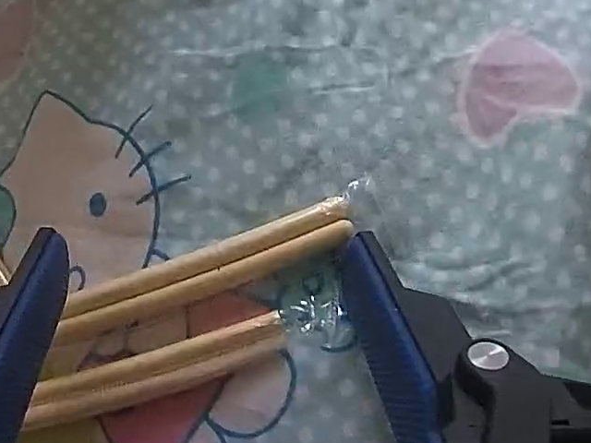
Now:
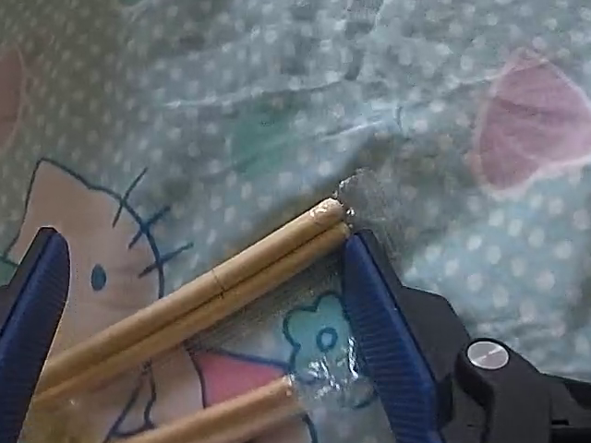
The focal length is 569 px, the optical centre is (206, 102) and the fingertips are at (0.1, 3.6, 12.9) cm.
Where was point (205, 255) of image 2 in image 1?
[203, 190]
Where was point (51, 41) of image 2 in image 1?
out of view
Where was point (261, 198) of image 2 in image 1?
[261, 140]
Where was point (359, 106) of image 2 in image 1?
[352, 68]
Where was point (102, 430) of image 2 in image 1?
[80, 354]
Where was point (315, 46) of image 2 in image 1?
[315, 15]
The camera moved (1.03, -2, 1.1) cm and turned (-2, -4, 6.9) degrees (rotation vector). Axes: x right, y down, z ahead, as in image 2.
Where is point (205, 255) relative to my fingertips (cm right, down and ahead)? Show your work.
Match in image 1: (203, 190)
Lens distortion: small
With the camera's turn undone = (203, 190) rotated by (2, 4, -6.9) degrees = (252, 167)
Shift in y = 167 - 255 = -88 px
Pixels from centre = 167 - 102 = 65 px
Depth = (focal length * move down - pixels from centre * move ahead) / shift = (569 * (-2) - 65 * 1.1) / (-88) = (-1138 - 71.5) / (-88) = -1209.5 / (-88) = 13.7 cm
Right of the camera = (x - centre x) * depth / focal length = (205 - 206) * 13.7 / 569 = 0.0 cm
Down from the camera = (y - centre y) * depth / focal length = (255 - 102) * 13.7 / 569 = 3.7 cm
From the fingertips = (right, down, depth) - fingertips = (0.0, 3.7, 13.7) - (0.1, 3.6, 12.9) = (-0.1, 0.1, 0.8) cm
Between the fingers? maybe
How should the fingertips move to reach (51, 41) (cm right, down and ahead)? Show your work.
Match in image 1: out of view, so can't triangulate
Depth ~ 17.9 cm
Right of the camera = (x - centre x) * depth / focal length = (51 - 206) * 17.9 / 569 = -4.9 cm
Down from the camera = (y - centre y) * depth / focal length = (41 - 102) * 17.9 / 569 = -1.9 cm
From the fingertips = (right, down, depth) - fingertips = (-4.9, -1.9, 17.9) - (0.1, 3.6, 12.9) = (-5.0, -5.5, 5.0) cm
Between the fingers? no
